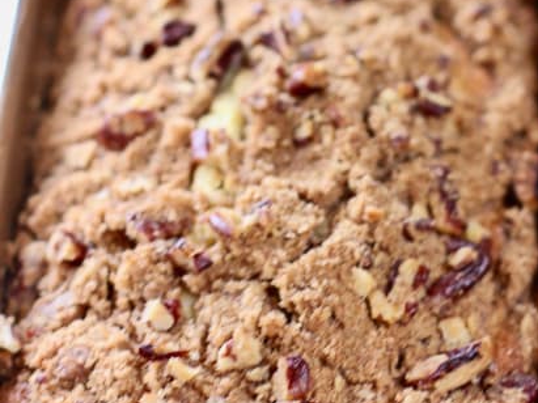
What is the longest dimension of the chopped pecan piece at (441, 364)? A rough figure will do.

around 17 millimetres

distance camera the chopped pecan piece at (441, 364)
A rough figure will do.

around 466 millimetres

